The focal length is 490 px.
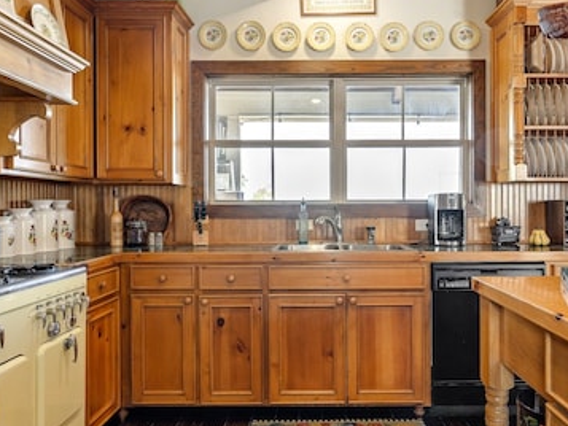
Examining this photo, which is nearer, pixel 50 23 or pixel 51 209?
pixel 50 23

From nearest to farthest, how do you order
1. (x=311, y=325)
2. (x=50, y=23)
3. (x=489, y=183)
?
(x=50, y=23) → (x=311, y=325) → (x=489, y=183)

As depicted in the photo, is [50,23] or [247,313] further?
[247,313]

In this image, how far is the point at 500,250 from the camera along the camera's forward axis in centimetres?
276

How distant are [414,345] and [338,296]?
509 millimetres

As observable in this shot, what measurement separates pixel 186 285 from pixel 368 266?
3.33ft

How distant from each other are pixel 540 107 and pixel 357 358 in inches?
76.0

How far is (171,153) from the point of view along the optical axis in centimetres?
313

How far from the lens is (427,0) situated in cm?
331

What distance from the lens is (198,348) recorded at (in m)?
2.82

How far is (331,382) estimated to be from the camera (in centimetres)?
275

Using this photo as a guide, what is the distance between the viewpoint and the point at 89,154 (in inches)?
123

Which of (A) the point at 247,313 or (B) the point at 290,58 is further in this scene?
(B) the point at 290,58

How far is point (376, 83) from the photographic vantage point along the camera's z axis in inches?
135

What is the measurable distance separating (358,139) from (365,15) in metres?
0.84

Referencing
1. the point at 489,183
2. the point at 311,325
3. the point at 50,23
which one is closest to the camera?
the point at 50,23

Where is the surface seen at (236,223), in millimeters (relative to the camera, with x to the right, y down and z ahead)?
(-312, 71, 3453)

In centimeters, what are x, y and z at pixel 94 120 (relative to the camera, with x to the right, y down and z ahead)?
(-113, -56, 314)

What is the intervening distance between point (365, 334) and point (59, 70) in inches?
78.7

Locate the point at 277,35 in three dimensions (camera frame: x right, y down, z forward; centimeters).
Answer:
(-3, -121, 339)

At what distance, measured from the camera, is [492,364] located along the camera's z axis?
1615 mm

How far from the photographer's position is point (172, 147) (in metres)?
3.14

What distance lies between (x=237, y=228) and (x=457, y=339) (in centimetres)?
161
